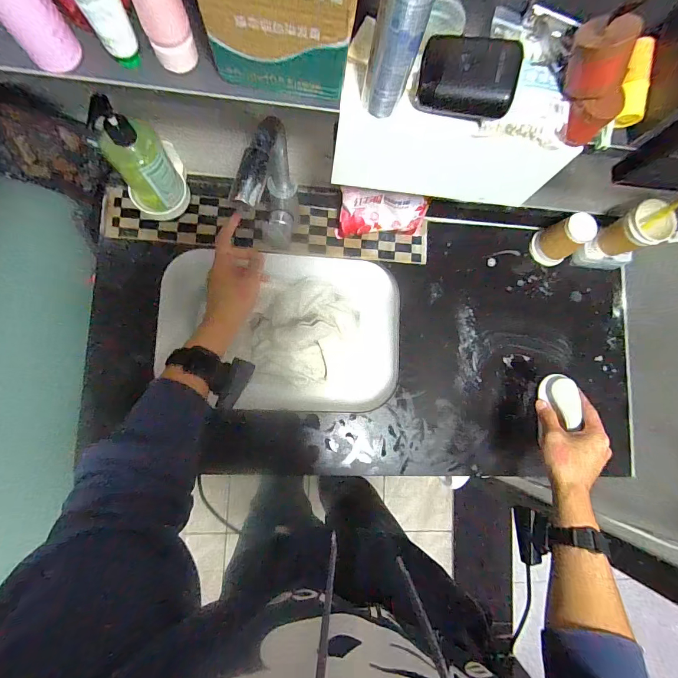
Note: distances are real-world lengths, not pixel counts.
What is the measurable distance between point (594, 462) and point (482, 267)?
0.402m

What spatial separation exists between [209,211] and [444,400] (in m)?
0.558

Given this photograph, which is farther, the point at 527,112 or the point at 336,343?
the point at 336,343

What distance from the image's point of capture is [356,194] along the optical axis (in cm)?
58.0

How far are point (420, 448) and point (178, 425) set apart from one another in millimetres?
420

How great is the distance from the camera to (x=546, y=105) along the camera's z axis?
31.3cm

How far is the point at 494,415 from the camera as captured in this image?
0.658 metres

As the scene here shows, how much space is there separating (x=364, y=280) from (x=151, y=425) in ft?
1.791

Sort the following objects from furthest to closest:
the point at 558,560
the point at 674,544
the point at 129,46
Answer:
1. the point at 674,544
2. the point at 558,560
3. the point at 129,46

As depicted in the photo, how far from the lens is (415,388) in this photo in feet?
2.138

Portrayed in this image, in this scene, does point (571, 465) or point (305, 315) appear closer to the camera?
point (571, 465)

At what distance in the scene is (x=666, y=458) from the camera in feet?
2.019

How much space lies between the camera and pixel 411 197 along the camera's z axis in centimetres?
57.9

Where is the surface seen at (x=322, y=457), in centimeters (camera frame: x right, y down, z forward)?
(-2.8, 21.2, 61.4)

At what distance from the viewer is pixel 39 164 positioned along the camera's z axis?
1.653ft

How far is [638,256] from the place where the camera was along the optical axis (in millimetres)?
699

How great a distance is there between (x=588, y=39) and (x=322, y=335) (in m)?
0.509

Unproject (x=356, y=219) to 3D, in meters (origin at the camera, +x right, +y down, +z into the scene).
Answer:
(0.033, -0.211, 0.636)

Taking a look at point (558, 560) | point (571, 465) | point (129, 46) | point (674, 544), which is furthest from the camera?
point (674, 544)

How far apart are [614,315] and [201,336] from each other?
2.643 feet

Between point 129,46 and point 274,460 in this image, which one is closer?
point 129,46

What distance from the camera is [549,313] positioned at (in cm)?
70.4

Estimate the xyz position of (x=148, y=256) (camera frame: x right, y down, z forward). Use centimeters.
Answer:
(-34.2, -14.6, 65.0)
